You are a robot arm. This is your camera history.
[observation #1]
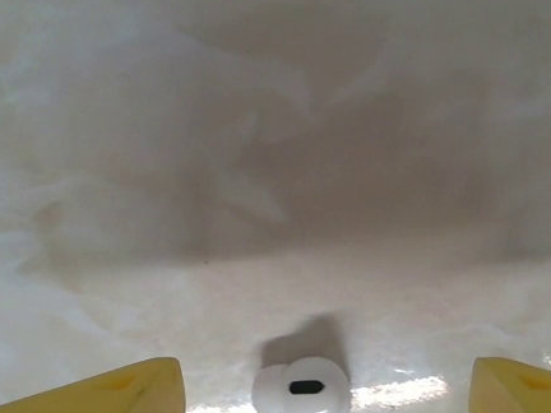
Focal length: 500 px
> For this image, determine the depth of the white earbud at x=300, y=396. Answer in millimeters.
110 millimetres.
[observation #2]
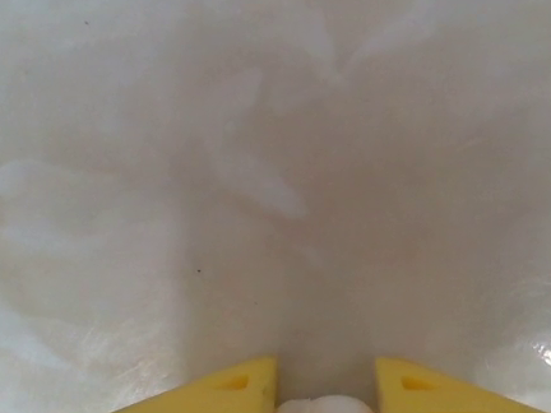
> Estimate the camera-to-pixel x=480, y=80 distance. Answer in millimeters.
80 millimetres.
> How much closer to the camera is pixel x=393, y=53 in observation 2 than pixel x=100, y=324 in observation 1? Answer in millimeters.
46 millimetres.
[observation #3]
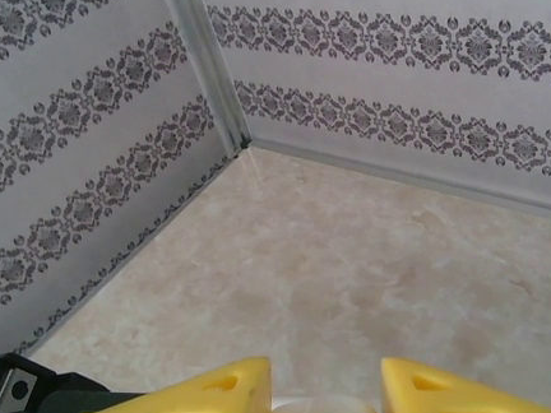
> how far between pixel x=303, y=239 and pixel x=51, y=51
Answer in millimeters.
410 millimetres.
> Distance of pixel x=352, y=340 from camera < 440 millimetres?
No.
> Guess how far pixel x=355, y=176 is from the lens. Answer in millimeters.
762 millimetres.
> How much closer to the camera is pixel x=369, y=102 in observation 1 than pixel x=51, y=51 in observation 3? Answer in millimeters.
561 millimetres.
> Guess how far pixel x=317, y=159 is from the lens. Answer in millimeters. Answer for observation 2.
85 millimetres.
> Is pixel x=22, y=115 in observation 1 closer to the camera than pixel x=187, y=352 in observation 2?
No.
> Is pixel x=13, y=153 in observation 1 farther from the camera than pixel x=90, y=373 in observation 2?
Yes.
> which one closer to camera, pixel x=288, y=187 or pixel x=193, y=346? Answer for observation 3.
Pixel x=193, y=346.
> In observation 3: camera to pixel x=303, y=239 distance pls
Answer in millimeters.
695 millimetres.
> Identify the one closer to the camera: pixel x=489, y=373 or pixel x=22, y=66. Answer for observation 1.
Pixel x=489, y=373.
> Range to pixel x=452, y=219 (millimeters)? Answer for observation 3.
645 millimetres.
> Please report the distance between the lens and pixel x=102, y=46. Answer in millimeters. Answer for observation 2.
84 millimetres.
